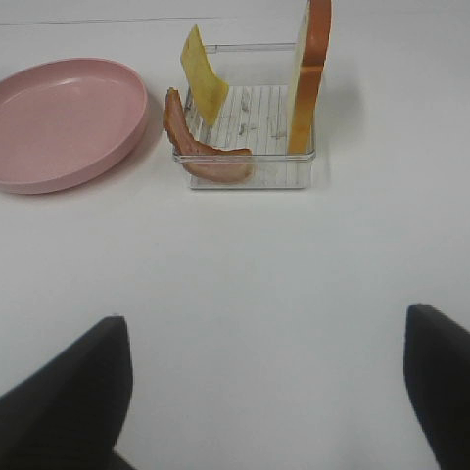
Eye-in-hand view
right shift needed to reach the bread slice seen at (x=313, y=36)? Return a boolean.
True
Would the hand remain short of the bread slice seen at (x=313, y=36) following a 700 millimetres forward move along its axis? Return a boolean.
False
